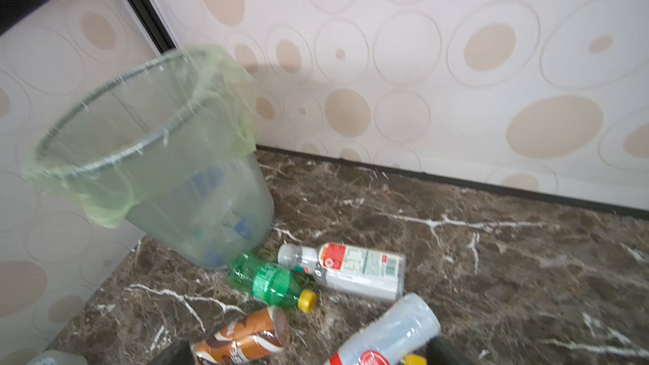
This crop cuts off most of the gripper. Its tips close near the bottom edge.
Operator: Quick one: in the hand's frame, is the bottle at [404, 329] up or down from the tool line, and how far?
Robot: Go 0.168 m down.
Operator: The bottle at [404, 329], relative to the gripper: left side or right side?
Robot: Looks like right.
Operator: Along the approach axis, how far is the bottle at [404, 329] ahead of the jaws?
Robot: Still 0.151 m.
